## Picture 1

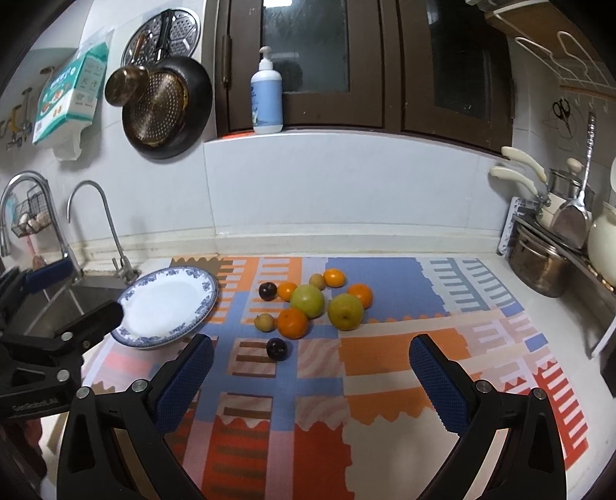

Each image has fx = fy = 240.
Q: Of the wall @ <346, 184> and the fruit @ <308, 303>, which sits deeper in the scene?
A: The wall, I'd say.
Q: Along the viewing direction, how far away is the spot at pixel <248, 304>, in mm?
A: That's 367 mm.
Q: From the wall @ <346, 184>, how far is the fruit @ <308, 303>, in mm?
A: It's about 255 mm.
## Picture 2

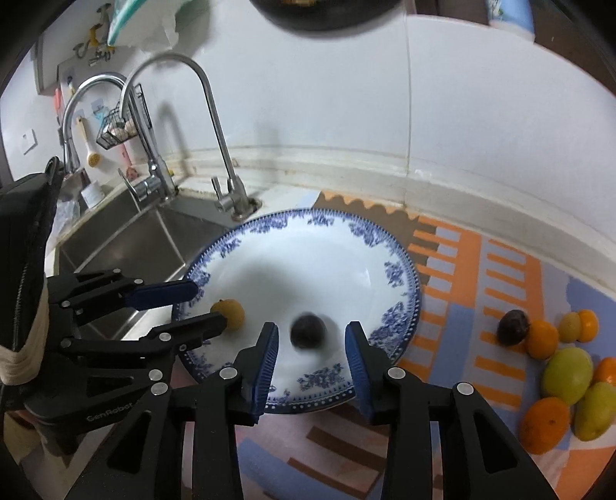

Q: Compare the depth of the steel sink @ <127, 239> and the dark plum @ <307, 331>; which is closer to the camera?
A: That would be the dark plum.
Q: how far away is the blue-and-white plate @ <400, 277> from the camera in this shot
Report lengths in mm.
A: Looks like 190 mm.
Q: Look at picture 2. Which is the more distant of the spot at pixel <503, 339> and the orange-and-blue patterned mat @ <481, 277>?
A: The orange-and-blue patterned mat @ <481, 277> is the farther one.
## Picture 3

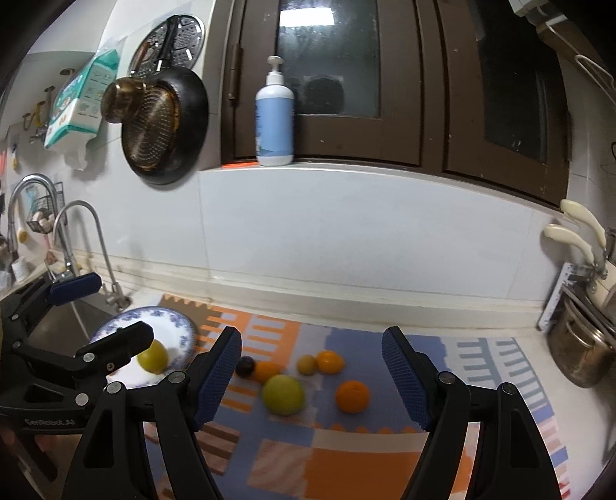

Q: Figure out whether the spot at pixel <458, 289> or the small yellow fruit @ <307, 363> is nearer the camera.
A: The small yellow fruit @ <307, 363> is nearer the lens.
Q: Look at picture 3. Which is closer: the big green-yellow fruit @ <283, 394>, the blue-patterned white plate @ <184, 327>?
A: The big green-yellow fruit is nearer the lens.
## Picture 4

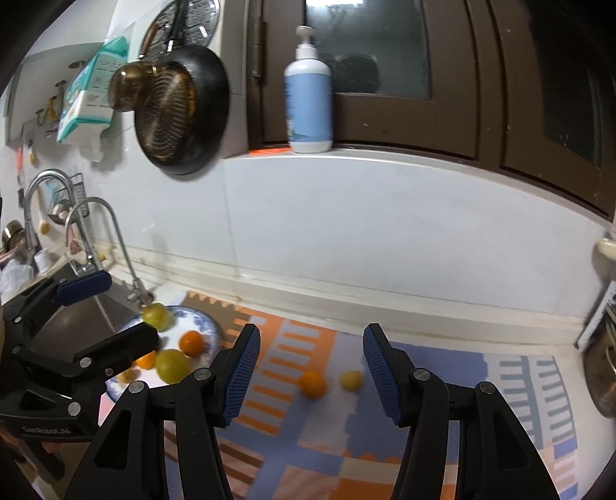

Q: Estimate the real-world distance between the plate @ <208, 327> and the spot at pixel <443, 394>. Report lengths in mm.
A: The distance is about 354 mm.
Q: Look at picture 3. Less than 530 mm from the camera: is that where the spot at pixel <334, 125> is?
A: Yep
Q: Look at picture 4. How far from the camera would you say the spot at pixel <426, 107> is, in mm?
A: About 251 mm.
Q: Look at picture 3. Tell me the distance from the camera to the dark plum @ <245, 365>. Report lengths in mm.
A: 277 mm or so.
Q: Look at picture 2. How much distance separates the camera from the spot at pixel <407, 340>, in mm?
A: The spot at pixel <407, 340> sits about 146 mm away.
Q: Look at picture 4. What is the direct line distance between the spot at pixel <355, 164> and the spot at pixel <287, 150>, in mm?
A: ~111 mm
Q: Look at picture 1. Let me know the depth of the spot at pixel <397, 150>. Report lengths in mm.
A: 404 mm, roughly.
